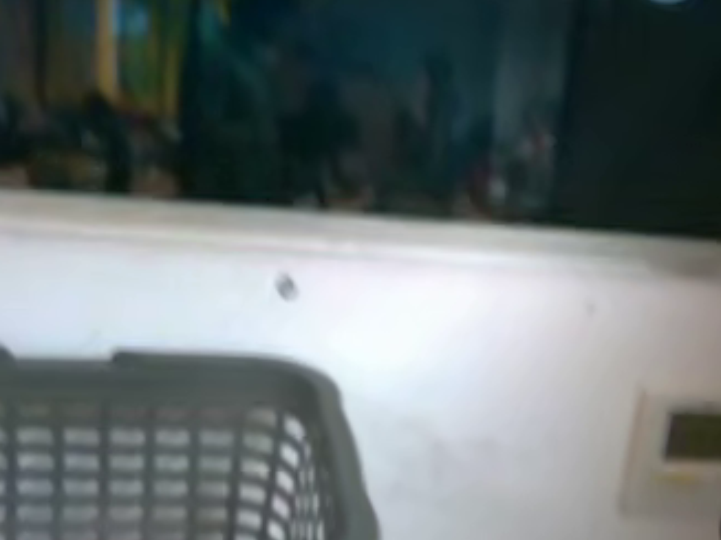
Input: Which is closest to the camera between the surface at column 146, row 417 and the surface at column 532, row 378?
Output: the surface at column 146, row 417
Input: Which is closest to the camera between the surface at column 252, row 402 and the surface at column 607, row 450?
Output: the surface at column 252, row 402
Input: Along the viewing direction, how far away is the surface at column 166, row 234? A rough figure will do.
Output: 62 cm
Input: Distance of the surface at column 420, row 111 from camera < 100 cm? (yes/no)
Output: yes
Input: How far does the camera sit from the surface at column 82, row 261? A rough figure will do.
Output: 62 cm
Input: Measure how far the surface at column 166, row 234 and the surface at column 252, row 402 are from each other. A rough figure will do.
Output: 16 cm
